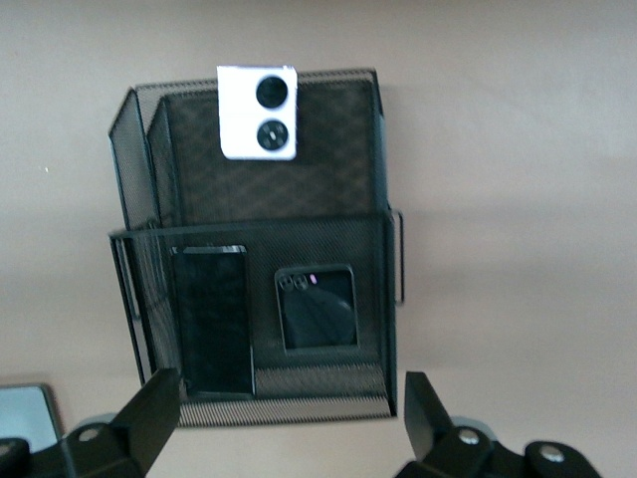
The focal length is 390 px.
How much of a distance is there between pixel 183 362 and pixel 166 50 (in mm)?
355

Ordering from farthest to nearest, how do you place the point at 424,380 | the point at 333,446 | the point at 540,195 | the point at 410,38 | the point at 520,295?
the point at 333,446 → the point at 520,295 → the point at 540,195 → the point at 410,38 → the point at 424,380

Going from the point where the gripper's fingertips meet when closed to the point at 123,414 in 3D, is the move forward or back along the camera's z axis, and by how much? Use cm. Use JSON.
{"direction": "back", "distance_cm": 4.8}

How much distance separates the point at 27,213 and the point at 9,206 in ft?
0.076

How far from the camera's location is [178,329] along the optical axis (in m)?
0.414

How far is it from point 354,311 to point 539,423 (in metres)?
0.326

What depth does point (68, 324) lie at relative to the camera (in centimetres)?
52.2

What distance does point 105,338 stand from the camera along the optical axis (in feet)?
1.726

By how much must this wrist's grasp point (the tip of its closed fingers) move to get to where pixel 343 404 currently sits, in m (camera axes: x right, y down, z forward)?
(0.034, 0.107, 0.225)

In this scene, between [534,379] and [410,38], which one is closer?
[410,38]

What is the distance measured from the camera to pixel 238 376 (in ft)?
1.378

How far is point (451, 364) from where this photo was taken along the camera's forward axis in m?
0.527

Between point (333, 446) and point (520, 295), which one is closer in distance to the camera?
point (520, 295)

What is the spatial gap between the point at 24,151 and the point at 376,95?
0.431 metres

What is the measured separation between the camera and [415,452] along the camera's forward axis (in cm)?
13.2

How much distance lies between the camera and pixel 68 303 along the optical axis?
0.514 m

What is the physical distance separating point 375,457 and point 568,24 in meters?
0.611

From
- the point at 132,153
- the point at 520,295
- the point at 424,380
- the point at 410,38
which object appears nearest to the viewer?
the point at 424,380

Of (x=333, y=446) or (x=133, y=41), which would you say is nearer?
(x=133, y=41)

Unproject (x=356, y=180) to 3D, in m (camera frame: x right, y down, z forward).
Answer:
(0.043, -0.073, 0.469)

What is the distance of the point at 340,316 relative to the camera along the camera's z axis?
0.498 metres

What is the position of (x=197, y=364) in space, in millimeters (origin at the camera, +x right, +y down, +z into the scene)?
(-136, 137, 421)

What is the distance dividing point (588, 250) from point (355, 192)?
0.307m

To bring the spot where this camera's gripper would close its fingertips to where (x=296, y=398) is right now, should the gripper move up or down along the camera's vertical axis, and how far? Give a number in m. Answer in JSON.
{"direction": "down", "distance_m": 0.105}

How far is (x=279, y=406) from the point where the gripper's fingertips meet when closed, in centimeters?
25.5

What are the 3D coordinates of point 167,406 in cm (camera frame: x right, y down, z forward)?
(-5.6, 6.1, 13.9)

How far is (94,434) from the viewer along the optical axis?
10.5cm
